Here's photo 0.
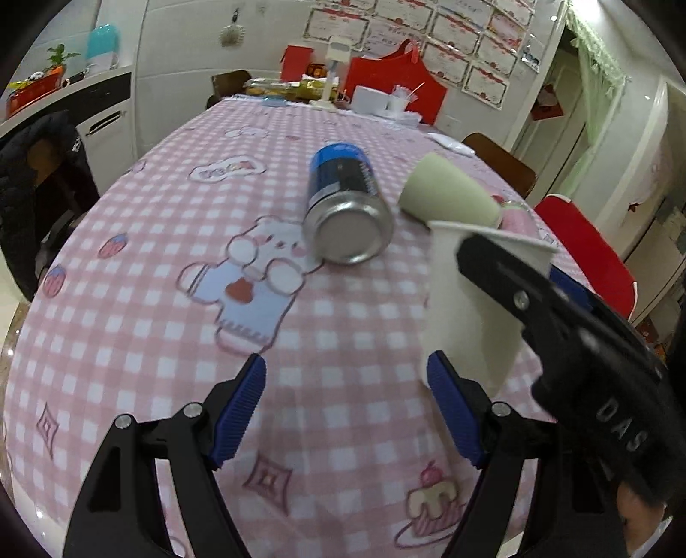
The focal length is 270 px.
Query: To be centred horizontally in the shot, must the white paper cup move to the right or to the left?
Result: left
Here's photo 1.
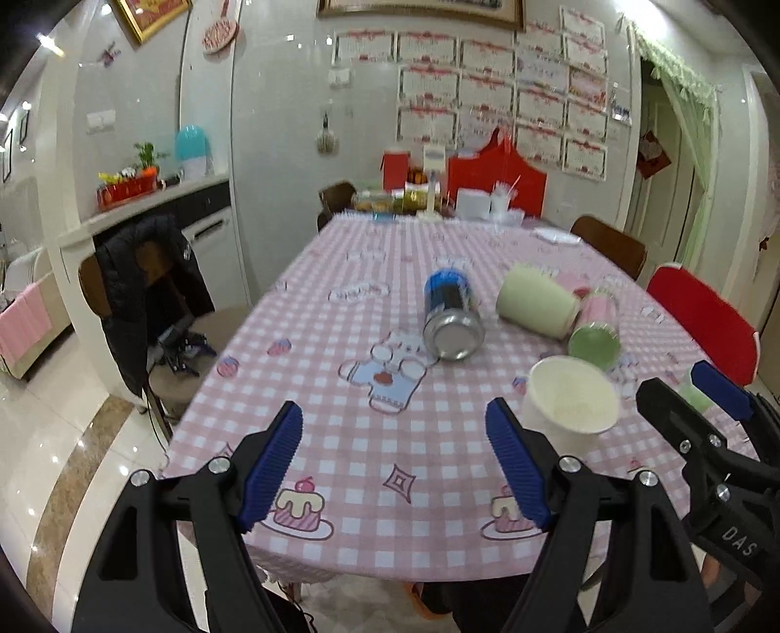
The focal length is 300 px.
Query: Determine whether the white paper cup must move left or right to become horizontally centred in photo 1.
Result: left
